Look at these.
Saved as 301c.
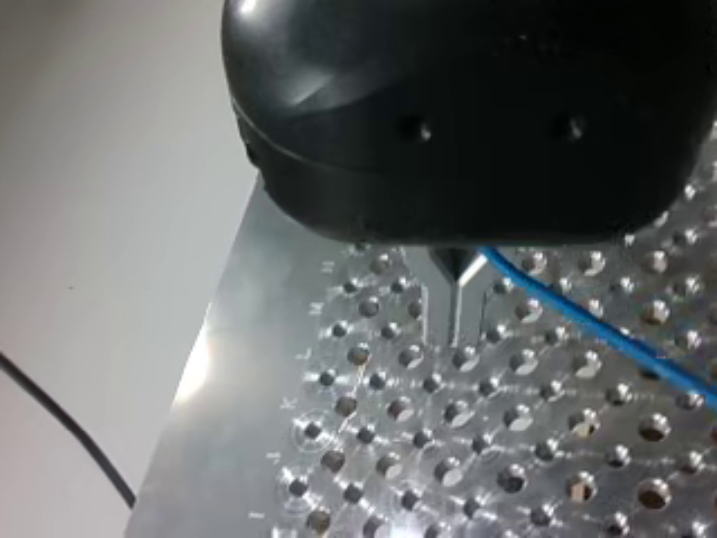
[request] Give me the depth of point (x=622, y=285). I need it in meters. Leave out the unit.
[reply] 0.227
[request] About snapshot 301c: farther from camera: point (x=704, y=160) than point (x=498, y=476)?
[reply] yes
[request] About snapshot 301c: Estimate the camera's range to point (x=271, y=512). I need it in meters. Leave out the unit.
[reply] 0.225
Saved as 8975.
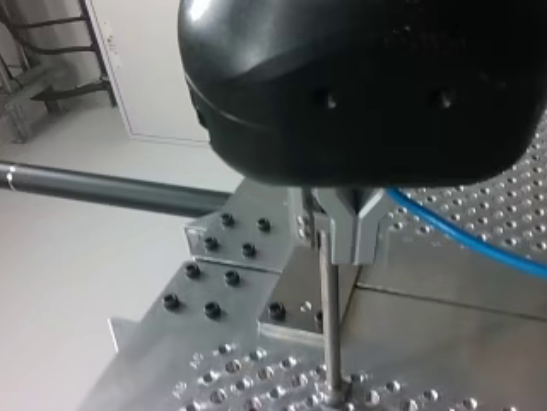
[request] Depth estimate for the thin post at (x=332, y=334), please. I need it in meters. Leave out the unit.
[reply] 0.246
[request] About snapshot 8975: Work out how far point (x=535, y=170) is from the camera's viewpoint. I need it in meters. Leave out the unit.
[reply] 0.430
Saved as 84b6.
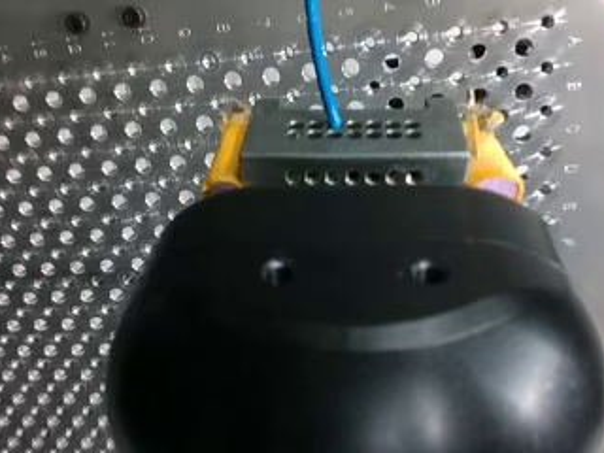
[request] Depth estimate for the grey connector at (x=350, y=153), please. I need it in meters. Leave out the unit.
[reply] 0.102
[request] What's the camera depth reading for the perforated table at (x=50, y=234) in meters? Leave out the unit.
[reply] 0.343
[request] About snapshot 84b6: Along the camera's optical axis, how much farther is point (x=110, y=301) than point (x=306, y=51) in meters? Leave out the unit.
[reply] 0.072
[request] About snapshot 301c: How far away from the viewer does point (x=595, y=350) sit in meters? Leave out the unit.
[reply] 0.217
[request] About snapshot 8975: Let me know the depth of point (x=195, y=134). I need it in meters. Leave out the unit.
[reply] 1.884
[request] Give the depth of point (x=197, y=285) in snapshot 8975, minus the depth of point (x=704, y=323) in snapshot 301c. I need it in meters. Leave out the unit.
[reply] 0.147
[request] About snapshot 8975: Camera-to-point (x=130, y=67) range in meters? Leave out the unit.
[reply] 1.801
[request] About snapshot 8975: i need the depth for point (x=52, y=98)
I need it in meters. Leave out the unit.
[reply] 2.151
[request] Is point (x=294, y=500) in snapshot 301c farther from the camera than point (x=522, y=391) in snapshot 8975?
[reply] no
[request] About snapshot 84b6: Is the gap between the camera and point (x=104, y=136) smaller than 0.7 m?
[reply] yes
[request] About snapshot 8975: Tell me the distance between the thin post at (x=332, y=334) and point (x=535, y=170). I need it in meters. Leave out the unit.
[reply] 0.283
